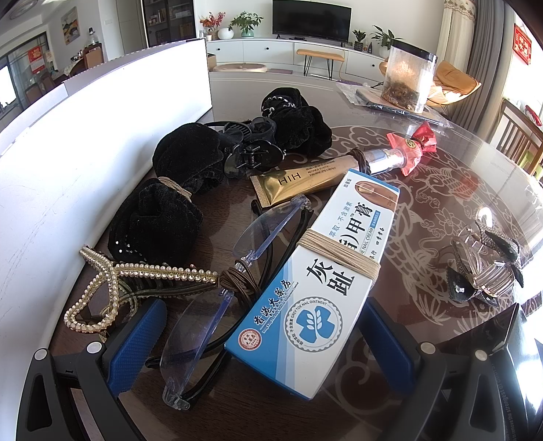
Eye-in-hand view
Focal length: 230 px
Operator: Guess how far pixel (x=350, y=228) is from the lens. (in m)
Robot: Estimated at 0.113 m.
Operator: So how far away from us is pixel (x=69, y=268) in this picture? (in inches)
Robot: Roughly 3.9 in.
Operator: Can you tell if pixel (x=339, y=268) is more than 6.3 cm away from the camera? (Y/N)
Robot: Y
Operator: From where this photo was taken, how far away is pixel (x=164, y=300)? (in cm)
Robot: About 10.6 cm from the camera.
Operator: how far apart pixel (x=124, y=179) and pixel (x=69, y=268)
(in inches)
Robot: Straight line: 3.1 in.
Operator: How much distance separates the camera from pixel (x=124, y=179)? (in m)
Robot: Pixel (x=124, y=179) sits about 0.145 m away.
